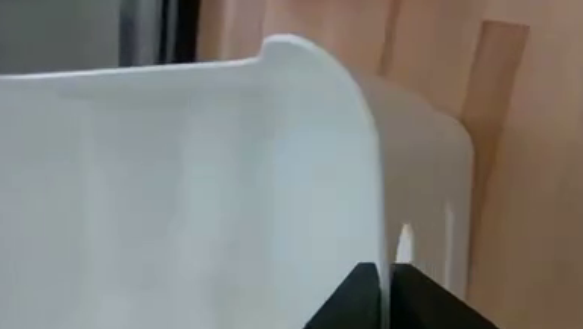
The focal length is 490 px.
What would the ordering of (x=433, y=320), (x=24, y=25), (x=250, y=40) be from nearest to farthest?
(x=433, y=320), (x=250, y=40), (x=24, y=25)

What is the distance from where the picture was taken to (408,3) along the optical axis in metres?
0.261

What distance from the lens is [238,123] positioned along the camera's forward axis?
0.212 m

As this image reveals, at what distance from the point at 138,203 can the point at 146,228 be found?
0.038ft

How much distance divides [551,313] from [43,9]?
6.519 feet

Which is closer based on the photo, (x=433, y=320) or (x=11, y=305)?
(x=433, y=320)

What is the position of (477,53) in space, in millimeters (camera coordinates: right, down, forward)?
(94, -56, 242)

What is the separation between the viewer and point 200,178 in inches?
8.80

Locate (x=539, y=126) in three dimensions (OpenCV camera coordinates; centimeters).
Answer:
(12.1, -1.9, 22.8)

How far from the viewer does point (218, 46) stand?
0.340 metres

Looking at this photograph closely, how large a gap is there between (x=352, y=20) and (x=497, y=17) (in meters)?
0.081

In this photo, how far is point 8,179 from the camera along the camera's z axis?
8.38 inches

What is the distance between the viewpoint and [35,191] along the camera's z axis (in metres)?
0.219

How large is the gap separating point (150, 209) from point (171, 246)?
1.9 cm

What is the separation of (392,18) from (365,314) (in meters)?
0.221

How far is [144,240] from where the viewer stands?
0.228 m

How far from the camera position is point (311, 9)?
0.295 meters

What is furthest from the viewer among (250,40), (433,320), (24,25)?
(24,25)

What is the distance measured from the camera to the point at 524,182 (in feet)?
0.770

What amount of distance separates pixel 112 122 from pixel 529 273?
0.692 ft

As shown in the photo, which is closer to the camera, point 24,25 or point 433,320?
point 433,320

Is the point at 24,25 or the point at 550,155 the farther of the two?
the point at 24,25

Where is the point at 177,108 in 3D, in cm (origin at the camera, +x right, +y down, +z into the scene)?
(-4.7, -2.3, 21.4)
